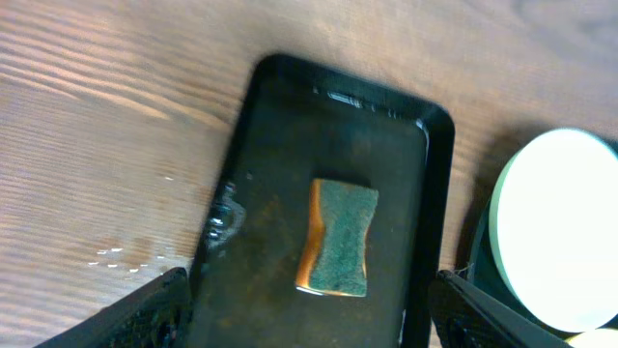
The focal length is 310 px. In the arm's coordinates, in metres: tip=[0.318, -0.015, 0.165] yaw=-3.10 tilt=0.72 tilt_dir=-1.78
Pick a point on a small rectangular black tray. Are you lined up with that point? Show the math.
Small rectangular black tray: pixel (261, 241)
Going straight down, the gripper lands at: (264, 263)
Error right in the picture ≈ -0.003 m
Error up in the picture ≈ 0.018 m
Picture right, in the arm's axes = (cos(yaw), sin(yaw)) = (cos(-3.10), sin(-3.10)) = (-0.999, -0.042)
Picture up, in the arm's axes = (-sin(yaw), cos(yaw)) = (0.042, -0.999)
Move = error right × picture right + error up × picture up = -0.003 × (-0.999, -0.042) + 0.018 × (0.042, -0.999) = (0.004, -0.018) m
Goal = tip + move = (0.318, -0.015) + (0.004, -0.018) = (0.322, -0.033) m
Length of the move = √(0.004² + (-0.018)²) = 0.018 m
Lined up (within 0.02 m)? 0.018 < 0.02, so yes
